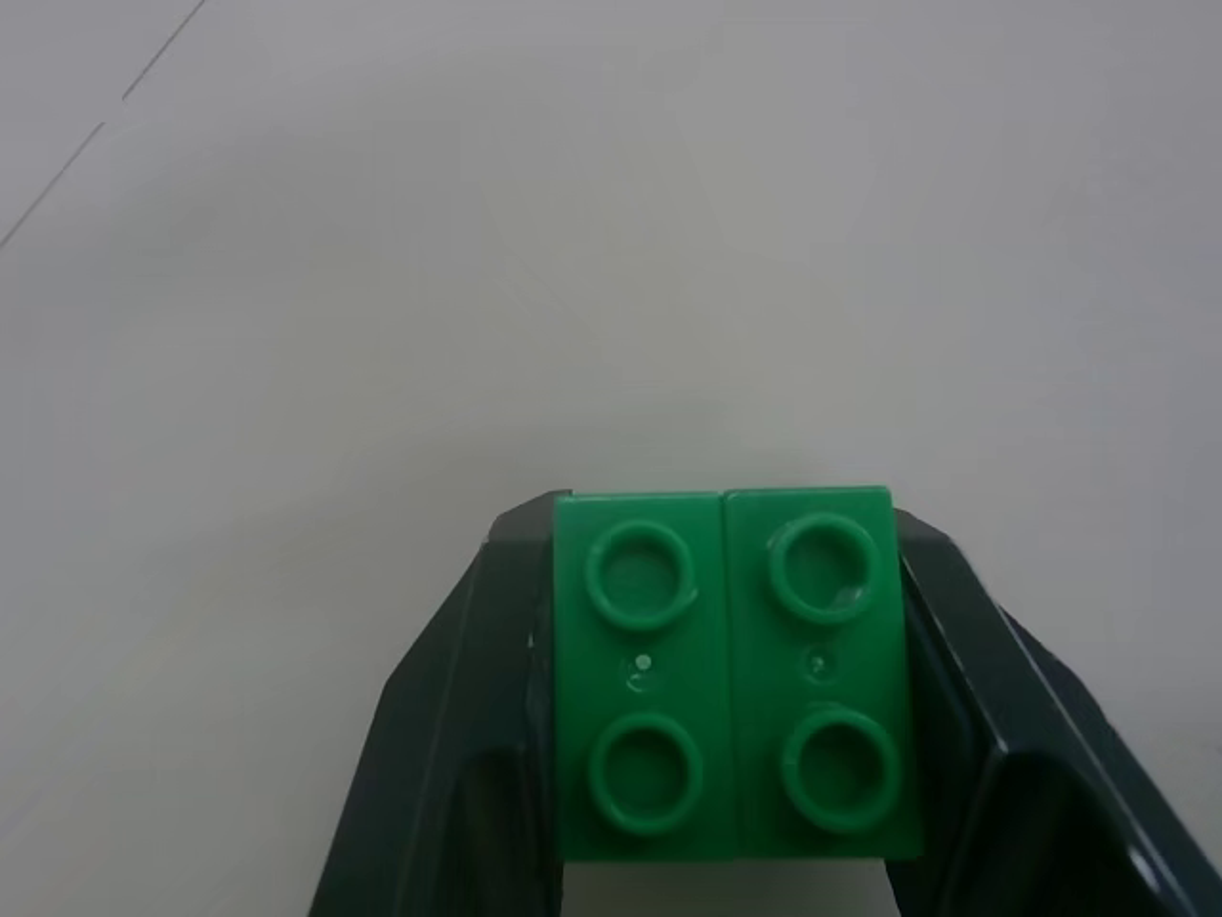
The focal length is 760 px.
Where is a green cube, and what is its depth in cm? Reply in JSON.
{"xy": [642, 660], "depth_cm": 7.0}
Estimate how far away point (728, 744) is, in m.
0.067
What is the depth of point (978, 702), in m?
0.059
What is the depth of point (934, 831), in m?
0.064
